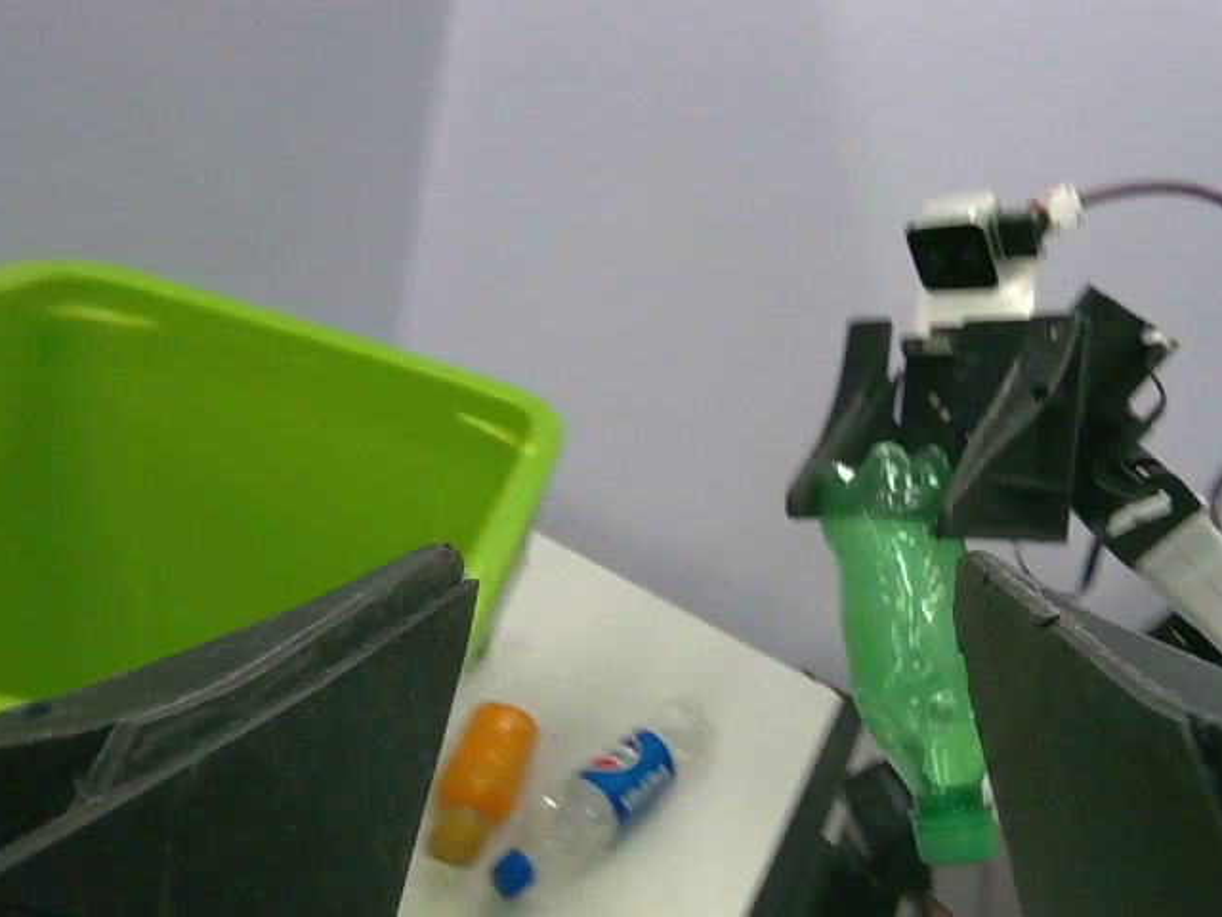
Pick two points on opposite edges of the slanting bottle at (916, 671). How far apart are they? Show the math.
Actual size ≈ 15.9 cm
Edge pixels: (877, 446), (949, 862)
Size in pixels = √((949 - 877)² + (862 - 446)²) = 422 px
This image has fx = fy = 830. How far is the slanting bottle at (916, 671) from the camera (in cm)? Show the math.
Distance = focal length · actual size / size in pixels = 830 · 15.9 / 422 = 31.3 cm
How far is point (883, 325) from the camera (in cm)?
41.0
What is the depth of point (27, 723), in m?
0.069
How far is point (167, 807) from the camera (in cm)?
7.1
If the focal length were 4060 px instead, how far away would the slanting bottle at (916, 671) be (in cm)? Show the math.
Distance = focal length · actual size / size in pixels = 4060 · 15.9 / 422 = 153.0 cm
